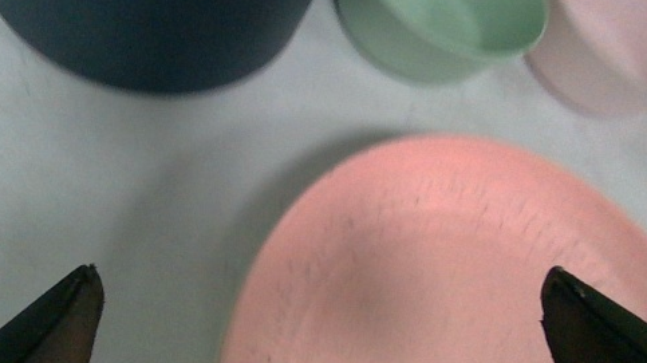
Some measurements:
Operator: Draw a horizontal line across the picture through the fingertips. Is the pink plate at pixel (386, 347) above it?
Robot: No.
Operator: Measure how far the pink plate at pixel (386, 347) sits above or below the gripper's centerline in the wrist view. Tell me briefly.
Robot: Around 10.2 centimeters down, I think.
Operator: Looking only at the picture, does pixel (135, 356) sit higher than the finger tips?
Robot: No.
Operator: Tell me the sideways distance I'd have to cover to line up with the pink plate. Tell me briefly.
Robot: 4.1 centimeters right, approximately.
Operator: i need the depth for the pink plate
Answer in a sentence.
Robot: The camera is 21.3 centimeters from the pink plate.
